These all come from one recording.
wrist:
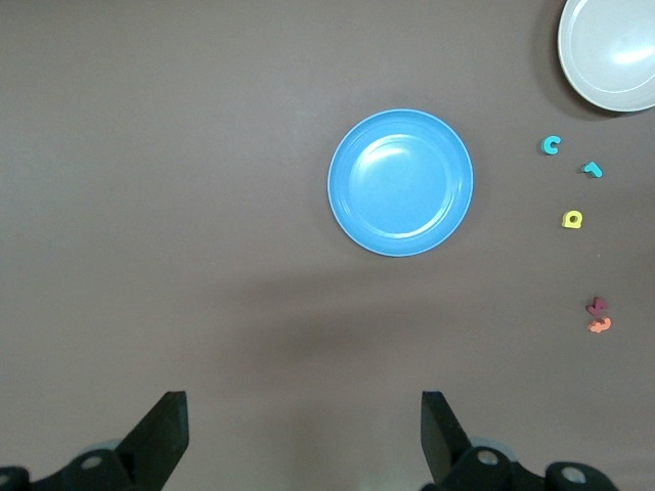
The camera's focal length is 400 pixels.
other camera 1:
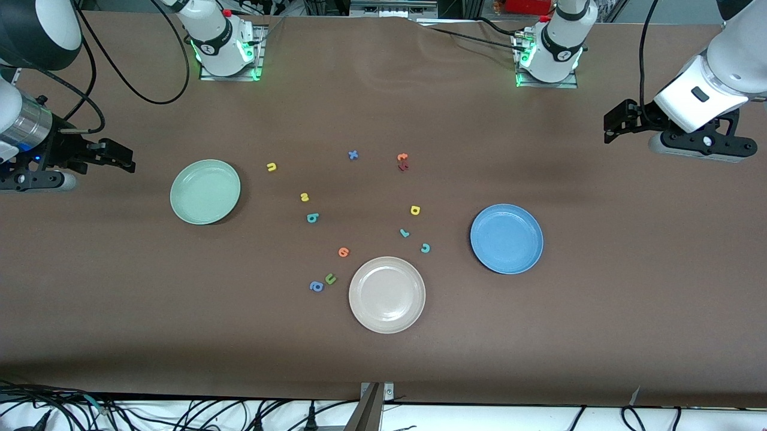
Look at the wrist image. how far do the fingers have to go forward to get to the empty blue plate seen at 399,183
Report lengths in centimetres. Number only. 39.6
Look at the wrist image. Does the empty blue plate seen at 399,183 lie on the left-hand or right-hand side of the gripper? right
